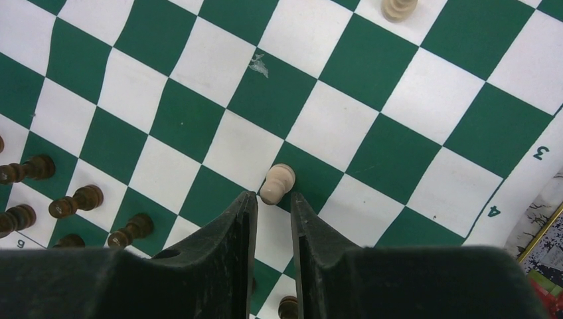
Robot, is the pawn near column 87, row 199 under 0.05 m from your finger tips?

No

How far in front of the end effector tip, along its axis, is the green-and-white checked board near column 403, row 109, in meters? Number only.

0.035

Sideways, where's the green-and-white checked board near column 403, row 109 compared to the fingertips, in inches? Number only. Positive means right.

2.7

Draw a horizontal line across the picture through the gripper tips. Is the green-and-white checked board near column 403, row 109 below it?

No

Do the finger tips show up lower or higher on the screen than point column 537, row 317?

Higher

